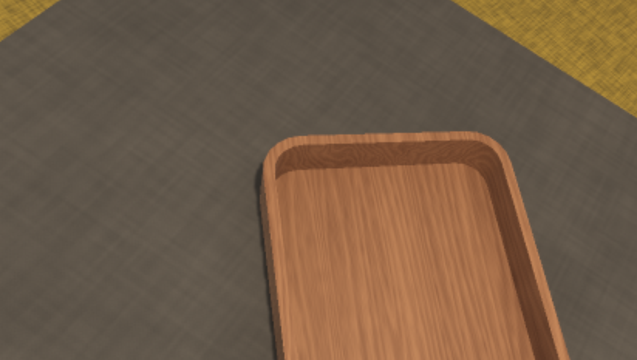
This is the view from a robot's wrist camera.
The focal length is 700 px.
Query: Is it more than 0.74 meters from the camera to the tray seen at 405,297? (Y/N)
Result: N
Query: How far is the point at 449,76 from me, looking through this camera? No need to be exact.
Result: about 47 centimeters
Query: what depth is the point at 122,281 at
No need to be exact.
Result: about 37 centimeters
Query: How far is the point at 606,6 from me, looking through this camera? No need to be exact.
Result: about 53 centimeters
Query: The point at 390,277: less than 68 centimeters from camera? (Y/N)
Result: Y
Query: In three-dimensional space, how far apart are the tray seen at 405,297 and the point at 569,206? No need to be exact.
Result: about 13 centimeters
